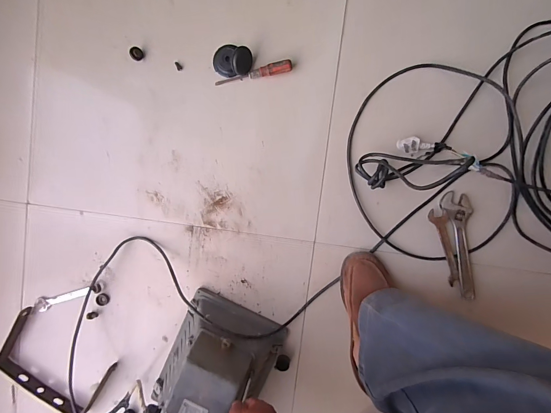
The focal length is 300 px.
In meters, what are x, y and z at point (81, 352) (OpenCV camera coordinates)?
(-0.398, 0.301, 0.622)

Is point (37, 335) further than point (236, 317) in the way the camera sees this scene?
Yes

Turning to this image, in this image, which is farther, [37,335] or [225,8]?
[37,335]

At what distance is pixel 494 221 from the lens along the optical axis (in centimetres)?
54.1

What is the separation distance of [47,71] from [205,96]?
0.984ft

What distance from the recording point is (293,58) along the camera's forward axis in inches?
21.76

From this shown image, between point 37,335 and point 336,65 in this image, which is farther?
point 37,335

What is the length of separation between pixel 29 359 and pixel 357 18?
3.143ft

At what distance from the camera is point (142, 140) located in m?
0.589

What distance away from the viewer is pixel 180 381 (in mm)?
456

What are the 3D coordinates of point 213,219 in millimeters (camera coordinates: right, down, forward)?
(-122, 26, 597)

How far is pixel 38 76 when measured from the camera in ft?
1.890

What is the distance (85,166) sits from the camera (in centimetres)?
60.3

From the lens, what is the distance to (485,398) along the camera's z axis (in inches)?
9.95

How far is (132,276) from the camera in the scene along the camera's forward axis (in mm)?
620

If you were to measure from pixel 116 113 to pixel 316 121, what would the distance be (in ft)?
1.261

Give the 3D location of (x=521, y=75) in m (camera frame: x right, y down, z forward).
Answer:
(0.411, -0.219, 0.505)

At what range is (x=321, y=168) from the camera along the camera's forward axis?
0.572 m

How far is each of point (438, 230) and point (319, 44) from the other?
401 mm

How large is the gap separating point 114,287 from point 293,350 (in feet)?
1.280

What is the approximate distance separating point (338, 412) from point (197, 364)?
343 millimetres
